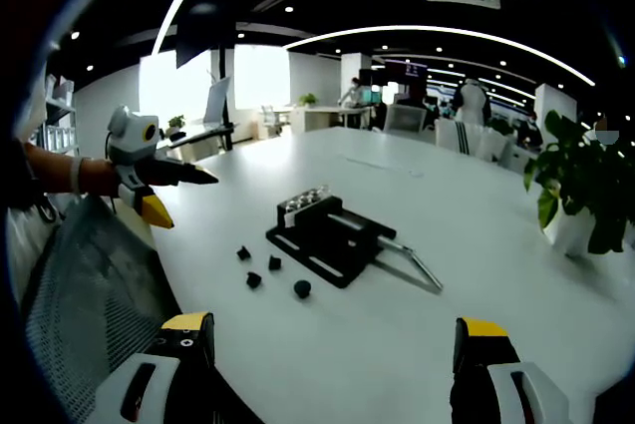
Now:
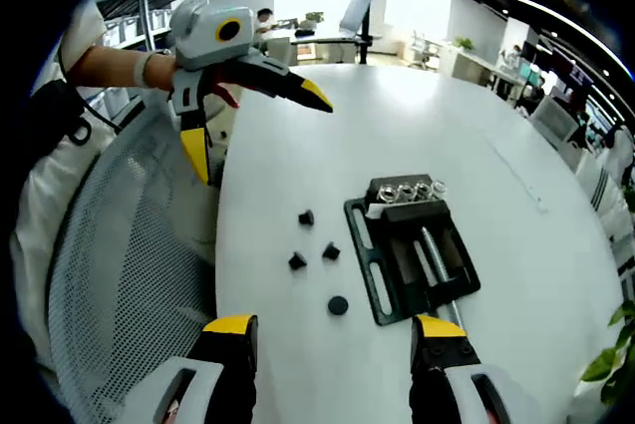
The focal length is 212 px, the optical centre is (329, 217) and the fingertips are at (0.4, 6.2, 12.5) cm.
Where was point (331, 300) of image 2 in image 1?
[296, 286]
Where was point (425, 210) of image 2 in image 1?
[322, 204]
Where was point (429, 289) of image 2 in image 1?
[356, 248]
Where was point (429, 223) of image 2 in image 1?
[330, 210]
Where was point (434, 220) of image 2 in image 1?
[333, 207]
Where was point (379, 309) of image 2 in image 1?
[333, 278]
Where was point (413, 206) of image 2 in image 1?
[313, 206]
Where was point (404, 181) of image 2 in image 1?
[299, 196]
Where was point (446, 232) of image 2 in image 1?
[345, 213]
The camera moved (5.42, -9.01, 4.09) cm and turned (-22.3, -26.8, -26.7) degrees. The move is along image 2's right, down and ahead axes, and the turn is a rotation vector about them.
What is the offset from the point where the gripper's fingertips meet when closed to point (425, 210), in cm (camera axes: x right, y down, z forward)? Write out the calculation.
In image 1: (322, 204)
Lens distortion: small
With the camera's turn undone = (322, 204) rotated by (22.3, 26.8, 26.7) degrees = (461, 134)
Parallax in y = 134 − 210 = -76 px
Pixels from centre = 134 − 217 = -83 px
Depth = (focal length × move down − pixels from centre × move ahead) ÷ parallax = (212 × (-9.01) − (-83) × 4.09) ÷ (-76) = (-1910.12 − (-339.47)) ÷ (-76) = -1570.65 ÷ (-76) = 20.7 cm
Right of the camera ≈ 10.1 cm
Down from the camera ≈ -0.8 cm
Offset = (right, down, depth) − fingertips = (10.1, -0.8, 20.7) − (0.4, 6.2, 12.5) = (9.7, -7.0, 8.2) cm
Between the fingers? no
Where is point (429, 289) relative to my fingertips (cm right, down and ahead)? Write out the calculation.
In image 1: (356, 248)
Lens distortion: too large to triangulate
Estimated depth ≈ 18.1 cm
Right of the camera ≈ 9.7 cm
Down from the camera ≈ 7.0 cm
Offset = (right, down, depth) − fingertips = (9.7, 7.0, 18.1) − (0.4, 6.2, 12.5) = (9.3, 0.8, 5.6) cm
Between the fingers? no
